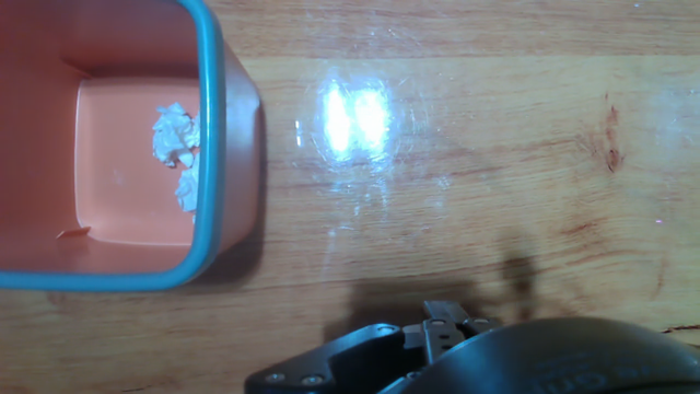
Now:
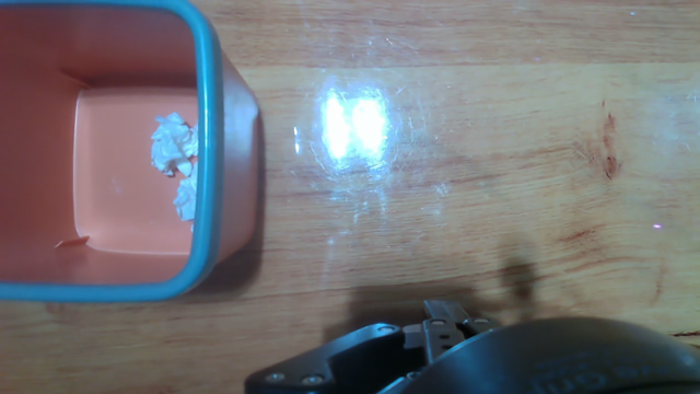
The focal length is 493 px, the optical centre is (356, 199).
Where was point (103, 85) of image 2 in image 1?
[104, 76]
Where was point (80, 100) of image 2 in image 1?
[81, 90]
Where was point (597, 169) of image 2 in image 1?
[600, 161]
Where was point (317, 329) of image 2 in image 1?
[319, 321]
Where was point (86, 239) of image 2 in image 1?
[88, 229]
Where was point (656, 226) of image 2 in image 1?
[658, 219]
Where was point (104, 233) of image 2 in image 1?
[106, 224]
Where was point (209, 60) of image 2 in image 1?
[211, 50]
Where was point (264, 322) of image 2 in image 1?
[265, 313]
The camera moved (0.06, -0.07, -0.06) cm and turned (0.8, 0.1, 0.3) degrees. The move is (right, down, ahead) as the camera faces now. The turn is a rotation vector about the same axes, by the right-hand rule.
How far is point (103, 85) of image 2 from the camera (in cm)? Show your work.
Same point in image 1: (104, 76)
Lens distortion: small
With the camera's turn undone = (104, 76) rotated by (-0.8, -0.1, -0.3) degrees = (103, 84)
Shift in y = 84 - 85 = -1 px, too small to triangulate
Estimated depth ≈ 39.0 cm
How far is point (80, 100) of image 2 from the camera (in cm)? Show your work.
Same point in image 1: (81, 90)
Lens distortion: small
With the camera's turn undone = (81, 90) rotated by (-0.8, -0.1, -0.3) degrees = (80, 99)
Shift in y = 99 - 100 = -1 px, too small to triangulate
Estimated depth ≈ 39.2 cm
